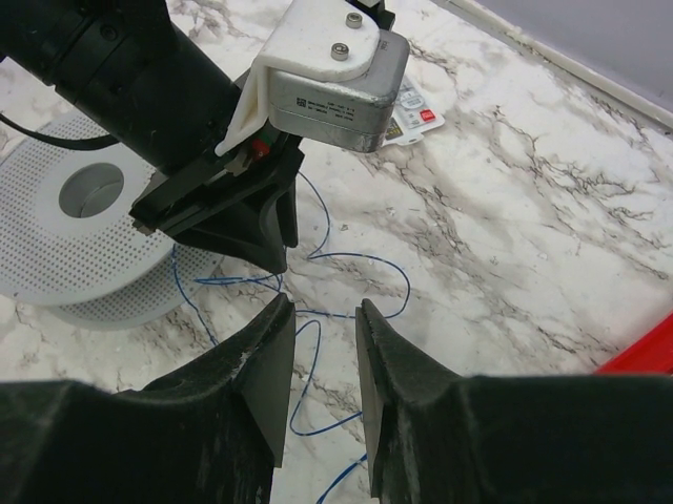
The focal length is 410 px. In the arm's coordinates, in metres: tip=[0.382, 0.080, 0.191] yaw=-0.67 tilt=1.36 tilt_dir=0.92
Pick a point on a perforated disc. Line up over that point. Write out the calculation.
Perforated disc: at (70, 246)
Where the gripper would land: (349, 394)
Gap right in the picture ≈ -0.205 m
Gap up in the picture ≈ 0.099 m
Picture right, in the arm's axes = (cos(yaw), sin(yaw)) = (cos(-0.67), sin(-0.67)) = (0.784, -0.621)
Picture up, in the arm's axes = (-sin(yaw), cos(yaw)) = (0.621, 0.784)
Move = gap right * picture right + gap up * picture up = -0.205 * (0.784, -0.621) + 0.099 * (0.621, 0.784) = (-0.099, 0.205) m
New position = tip + move = (0.382, 0.080) + (-0.099, 0.205) = (0.283, 0.285) m
Distance to move = sqrt((-0.099)^2 + 0.205^2) = 0.228 m
Lined up already (within 0.02 m)? 0.228 >= 0.02, so no
